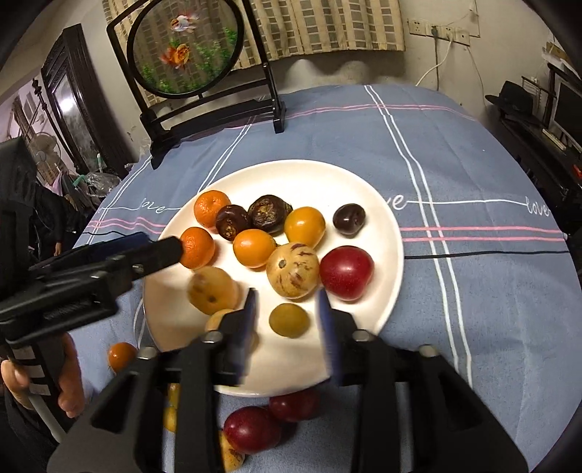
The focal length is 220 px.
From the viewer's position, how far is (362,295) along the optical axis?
16.8cm

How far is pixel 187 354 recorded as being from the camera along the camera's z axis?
6.3cm

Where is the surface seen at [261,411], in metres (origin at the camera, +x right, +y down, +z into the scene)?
(-0.018, 0.115, 0.116)

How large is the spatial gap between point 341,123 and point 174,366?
414 millimetres

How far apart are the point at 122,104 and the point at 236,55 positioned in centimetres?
133.2

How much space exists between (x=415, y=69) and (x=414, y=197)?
992mm

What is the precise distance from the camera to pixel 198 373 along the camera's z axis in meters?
0.05

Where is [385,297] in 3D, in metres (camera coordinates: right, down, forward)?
(0.068, 0.042, 0.144)

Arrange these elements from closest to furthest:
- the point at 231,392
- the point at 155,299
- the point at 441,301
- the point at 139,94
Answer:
1. the point at 231,392
2. the point at 441,301
3. the point at 155,299
4. the point at 139,94

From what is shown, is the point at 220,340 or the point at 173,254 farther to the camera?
the point at 173,254

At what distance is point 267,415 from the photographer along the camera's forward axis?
0.371 feet

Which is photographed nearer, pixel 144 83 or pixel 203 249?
pixel 203 249

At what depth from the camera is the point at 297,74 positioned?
0.86 metres

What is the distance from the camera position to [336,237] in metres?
0.21

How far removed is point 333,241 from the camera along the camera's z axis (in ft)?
0.69

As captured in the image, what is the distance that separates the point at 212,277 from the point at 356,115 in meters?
0.39

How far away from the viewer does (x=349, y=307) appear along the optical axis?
0.547 feet

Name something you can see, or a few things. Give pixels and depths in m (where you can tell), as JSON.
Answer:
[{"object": "red plum", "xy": [346, 273], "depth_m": 0.151}, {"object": "striped tan fruit", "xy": [293, 271], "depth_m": 0.164}, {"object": "small olive-yellow fruit", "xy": [288, 320], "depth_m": 0.156}, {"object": "framed round screen", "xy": [183, 47]}]
